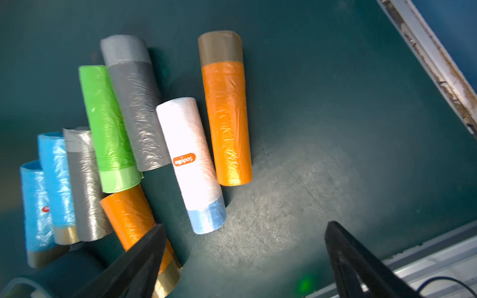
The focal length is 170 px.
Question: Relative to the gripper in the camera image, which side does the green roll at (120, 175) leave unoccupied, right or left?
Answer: right

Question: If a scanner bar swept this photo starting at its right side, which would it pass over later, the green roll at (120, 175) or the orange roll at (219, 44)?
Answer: the green roll

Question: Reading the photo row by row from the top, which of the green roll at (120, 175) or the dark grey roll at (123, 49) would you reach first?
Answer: the dark grey roll

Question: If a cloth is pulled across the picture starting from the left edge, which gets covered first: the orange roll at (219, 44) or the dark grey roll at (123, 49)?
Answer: the dark grey roll

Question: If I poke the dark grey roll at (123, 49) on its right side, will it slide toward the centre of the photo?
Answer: no

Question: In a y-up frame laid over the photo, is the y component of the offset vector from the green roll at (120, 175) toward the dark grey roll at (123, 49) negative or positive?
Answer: positive

